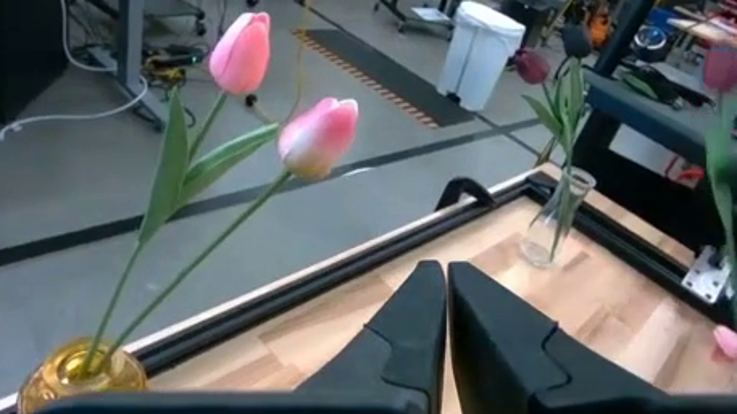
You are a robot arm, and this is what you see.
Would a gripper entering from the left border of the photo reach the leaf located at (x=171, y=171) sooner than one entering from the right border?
yes
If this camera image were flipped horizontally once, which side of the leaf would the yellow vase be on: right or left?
right
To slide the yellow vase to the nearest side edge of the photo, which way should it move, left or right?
left
